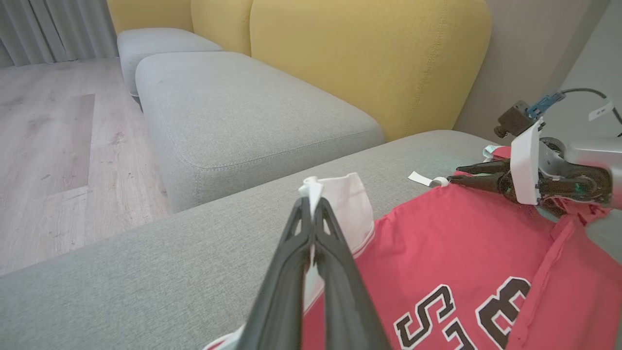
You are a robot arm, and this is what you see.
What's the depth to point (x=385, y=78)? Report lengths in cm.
68.7 cm

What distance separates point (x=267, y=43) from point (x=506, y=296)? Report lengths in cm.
132.2 cm

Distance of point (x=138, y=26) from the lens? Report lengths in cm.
191.5 cm

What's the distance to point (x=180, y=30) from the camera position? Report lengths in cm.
183.9 cm

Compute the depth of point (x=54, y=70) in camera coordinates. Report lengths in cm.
198.6 cm

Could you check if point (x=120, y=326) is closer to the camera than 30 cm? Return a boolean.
true

